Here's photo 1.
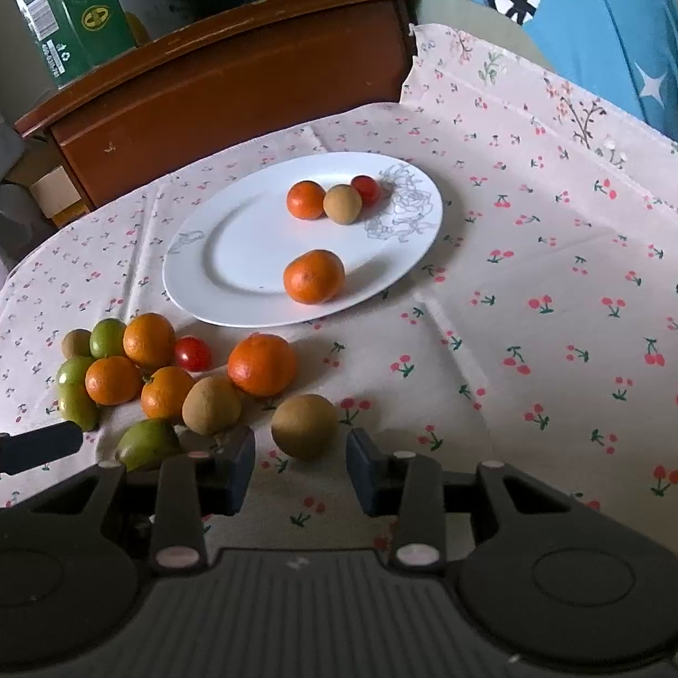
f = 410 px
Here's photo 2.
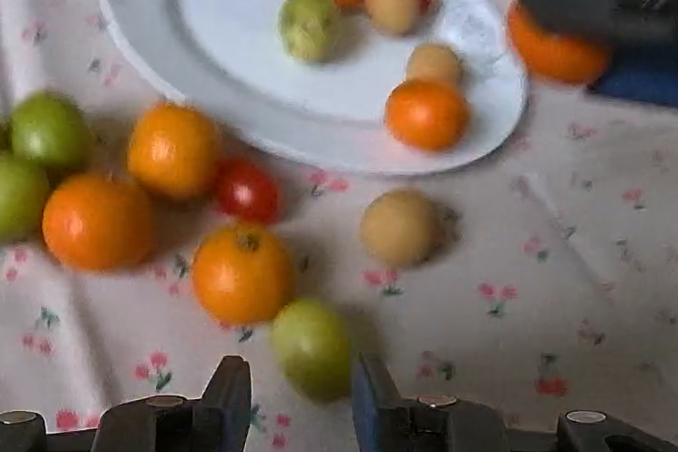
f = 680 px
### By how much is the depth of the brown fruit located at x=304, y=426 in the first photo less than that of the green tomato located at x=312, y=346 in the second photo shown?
1.1 inches

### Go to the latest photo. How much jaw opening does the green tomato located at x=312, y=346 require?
about 0.9 inches

